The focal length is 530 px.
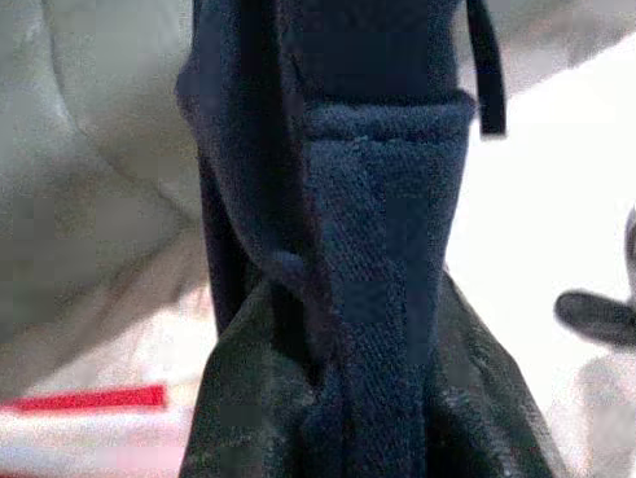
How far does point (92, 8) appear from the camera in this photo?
61.4 centimetres

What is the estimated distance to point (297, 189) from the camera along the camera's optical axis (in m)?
0.064

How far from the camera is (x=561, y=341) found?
0.692 m

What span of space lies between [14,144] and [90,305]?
38.0 cm

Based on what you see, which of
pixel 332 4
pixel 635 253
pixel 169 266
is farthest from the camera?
pixel 169 266

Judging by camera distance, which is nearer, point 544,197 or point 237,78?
point 237,78

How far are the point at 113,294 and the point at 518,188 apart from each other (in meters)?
0.685

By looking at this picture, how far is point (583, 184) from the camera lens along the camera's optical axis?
761 millimetres

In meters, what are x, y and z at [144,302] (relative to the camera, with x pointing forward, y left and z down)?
(0.876, 0.293, 0.107)

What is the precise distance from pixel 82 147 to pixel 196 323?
0.345m

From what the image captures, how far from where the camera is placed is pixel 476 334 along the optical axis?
7.0 centimetres

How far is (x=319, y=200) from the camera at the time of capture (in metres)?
0.056

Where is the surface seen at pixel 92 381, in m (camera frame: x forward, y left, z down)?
(0.851, 0.370, 0.233)

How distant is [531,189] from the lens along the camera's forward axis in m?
0.776

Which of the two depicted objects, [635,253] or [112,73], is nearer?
[635,253]

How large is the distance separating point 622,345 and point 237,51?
0.757 m

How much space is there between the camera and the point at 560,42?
2.841ft

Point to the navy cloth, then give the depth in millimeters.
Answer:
(368, 167), 56 millimeters
